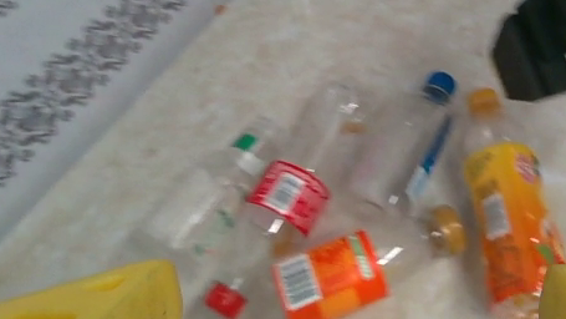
(1) Between the blue-capped bottle at (409, 130) and the orange label at (327, 282), how far is it, in m? No need to be exact. Digits only.
Solution: 0.17
(2) I need the width of the orange label at (327, 282). [m] No need to be exact. Digits only.
Solution: 0.07
